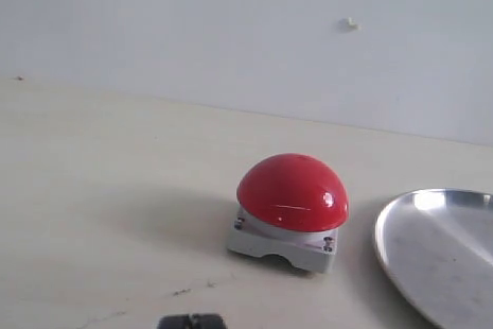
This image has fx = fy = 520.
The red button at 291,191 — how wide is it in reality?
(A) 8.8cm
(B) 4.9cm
(A)

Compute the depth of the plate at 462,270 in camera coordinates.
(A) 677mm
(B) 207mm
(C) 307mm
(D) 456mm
(D)

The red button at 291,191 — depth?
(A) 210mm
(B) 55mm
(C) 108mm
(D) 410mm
(D)

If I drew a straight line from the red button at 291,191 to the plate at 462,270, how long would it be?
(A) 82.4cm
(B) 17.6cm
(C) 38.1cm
(B)

